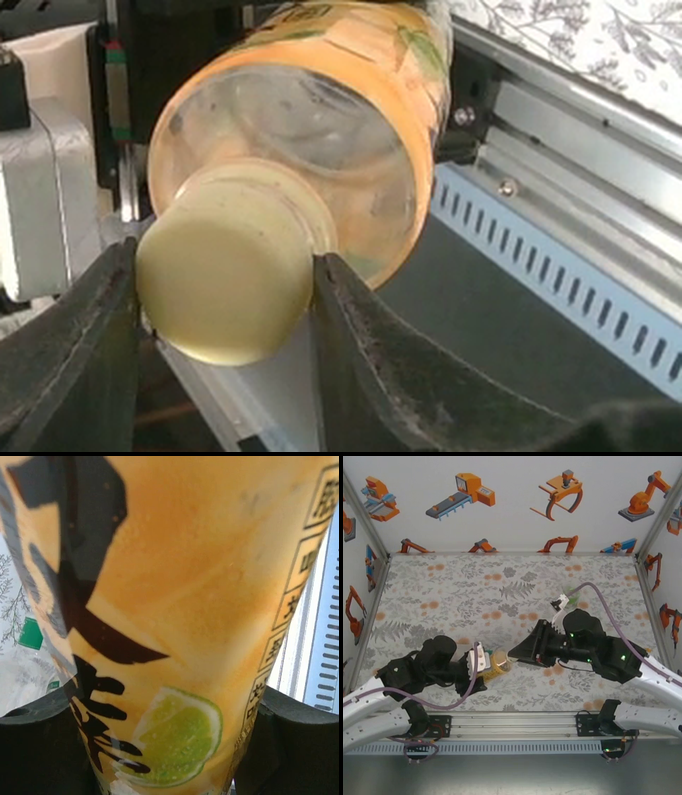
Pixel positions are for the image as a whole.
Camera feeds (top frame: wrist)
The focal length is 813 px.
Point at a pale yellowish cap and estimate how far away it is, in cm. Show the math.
Location: (217, 288)
Opposite edges: (172, 344), (282, 198)
Span in the image = √((282 - 172)² + (344 - 198)²) = 183 px
Physical span ≈ 3.2 cm
Distance = focal length · physical span / span in the image = 813 · 3.2 / 183 = 14.2 cm
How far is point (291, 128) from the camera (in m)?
0.17
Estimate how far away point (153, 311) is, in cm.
13.8
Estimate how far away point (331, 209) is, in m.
0.17
